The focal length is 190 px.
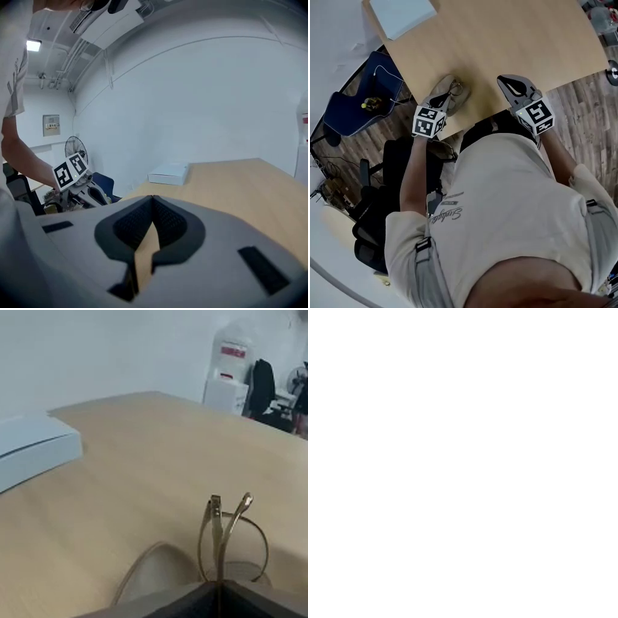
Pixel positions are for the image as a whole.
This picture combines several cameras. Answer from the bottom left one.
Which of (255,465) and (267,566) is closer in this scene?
(267,566)

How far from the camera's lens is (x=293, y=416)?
2129mm

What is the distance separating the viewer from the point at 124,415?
69.5 cm

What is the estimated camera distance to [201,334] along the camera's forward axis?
3.867 ft

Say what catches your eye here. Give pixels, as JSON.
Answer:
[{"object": "tan glasses case", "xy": [147, 571]}]

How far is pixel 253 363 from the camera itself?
1.942 metres

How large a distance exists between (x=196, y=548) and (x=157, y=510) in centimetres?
9.2

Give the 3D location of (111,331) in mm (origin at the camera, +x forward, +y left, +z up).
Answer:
(786, 219, 587)

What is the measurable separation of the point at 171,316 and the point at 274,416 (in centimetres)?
187.1

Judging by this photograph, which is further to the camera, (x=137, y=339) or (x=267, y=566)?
(x=137, y=339)

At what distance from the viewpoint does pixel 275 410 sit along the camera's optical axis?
2.136m

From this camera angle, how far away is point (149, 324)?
89.3 centimetres

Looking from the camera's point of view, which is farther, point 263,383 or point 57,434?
point 263,383

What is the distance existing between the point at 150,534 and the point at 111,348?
34.39 inches

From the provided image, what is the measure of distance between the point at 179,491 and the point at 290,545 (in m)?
0.215

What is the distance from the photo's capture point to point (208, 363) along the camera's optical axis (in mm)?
1393

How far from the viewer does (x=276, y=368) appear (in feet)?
8.979

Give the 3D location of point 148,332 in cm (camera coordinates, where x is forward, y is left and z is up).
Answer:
(91.6, 6.5, 68.8)
